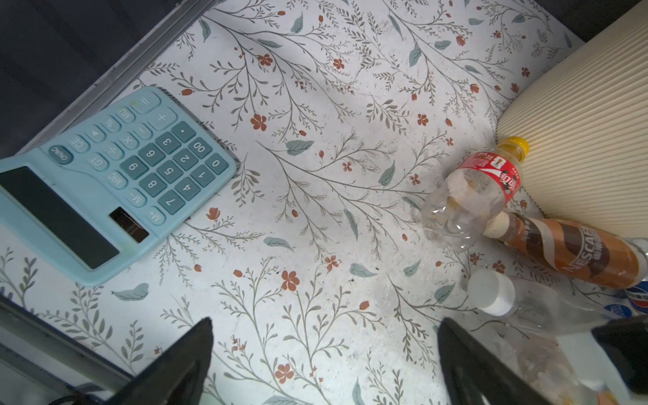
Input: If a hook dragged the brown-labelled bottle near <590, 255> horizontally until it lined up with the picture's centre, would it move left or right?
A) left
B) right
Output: A) left
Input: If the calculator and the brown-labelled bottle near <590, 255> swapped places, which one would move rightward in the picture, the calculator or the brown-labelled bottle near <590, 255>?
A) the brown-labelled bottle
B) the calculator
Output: B) the calculator
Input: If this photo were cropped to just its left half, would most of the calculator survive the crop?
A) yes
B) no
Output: A) yes
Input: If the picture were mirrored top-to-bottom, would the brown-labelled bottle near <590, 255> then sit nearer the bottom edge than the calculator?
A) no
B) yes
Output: A) no
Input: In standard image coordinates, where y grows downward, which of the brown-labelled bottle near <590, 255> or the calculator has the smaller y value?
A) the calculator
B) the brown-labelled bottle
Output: A) the calculator
